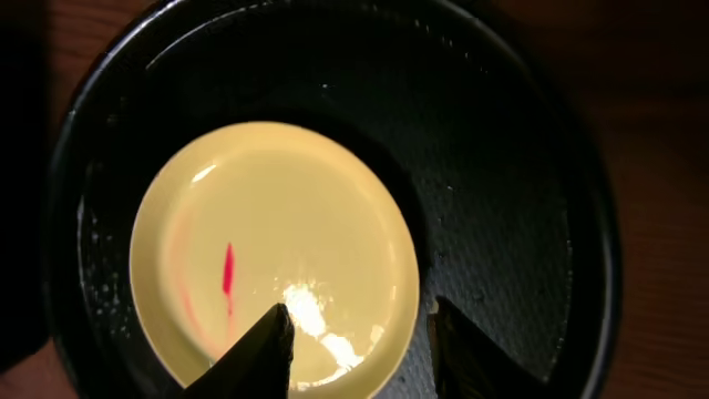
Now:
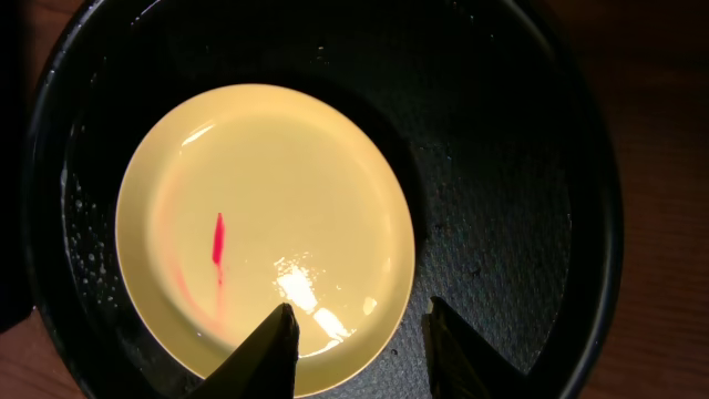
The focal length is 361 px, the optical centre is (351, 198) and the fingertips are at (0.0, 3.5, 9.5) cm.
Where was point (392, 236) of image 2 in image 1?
[397, 264]
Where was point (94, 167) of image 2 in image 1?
[110, 202]
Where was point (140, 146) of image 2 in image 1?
[153, 182]
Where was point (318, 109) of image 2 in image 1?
[321, 143]
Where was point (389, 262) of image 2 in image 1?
[395, 290]
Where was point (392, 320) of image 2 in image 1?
[399, 348]
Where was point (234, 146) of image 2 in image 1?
[242, 181]
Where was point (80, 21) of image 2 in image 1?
[100, 66]
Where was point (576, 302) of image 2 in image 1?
[580, 328]
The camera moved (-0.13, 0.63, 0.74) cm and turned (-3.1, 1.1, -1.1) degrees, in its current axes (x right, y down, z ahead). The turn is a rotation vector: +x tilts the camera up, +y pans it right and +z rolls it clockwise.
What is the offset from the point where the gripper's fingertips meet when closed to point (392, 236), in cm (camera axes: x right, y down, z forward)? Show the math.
In image 1: (397, 264)
Lens distortion: small
Without the rotation = (397, 264) rotated by (3.1, -1.1, 1.1) degrees = (389, 245)
Parallax in y = 245 - 236 = 9 px, too small to triangulate
Estimated depth ≈ 20.1 cm
Right of the camera = (x - centre x) · depth / focal length = (392 - 351) · 20.1 / 361 = 2.3 cm
Down from the camera = (y - centre y) · depth / focal length = (236 - 198) · 20.1 / 361 = 2.1 cm
From the fingertips = (right, down, depth) - fingertips = (2.3, 2.1, 20.1) - (0.0, 3.5, 9.5) = (2.3, -1.4, 10.6) cm
Would the fingertips close on that exact spot? no
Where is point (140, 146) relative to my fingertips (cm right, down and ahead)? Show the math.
In image 1: (153, 182)
Lens distortion: small
Without the rotation = (153, 182) rotated by (3.1, -1.1, 1.1) degrees = (144, 158)
Parallax in y = 158 - 146 = 12 px
Pixels from centre = 158 - 198 = -40 px
Depth = (focal length · move down - pixels from centre · move ahead) / parallax = (361 · 0.63 - (-40) · 0.74) / 12 = (227.43 - (-29.6)) / 12 = 257.03 / 12 = 21.4 cm
Right of the camera ≈ -12.7 cm
Down from the camera ≈ -3.1 cm
From the fingertips = (right, down, depth) - fingertips = (-12.7, -3.1, 21.4) - (0.0, 3.5, 9.5) = (-12.7, -6.6, 11.9) cm
Would the fingertips close on that exact spot? no
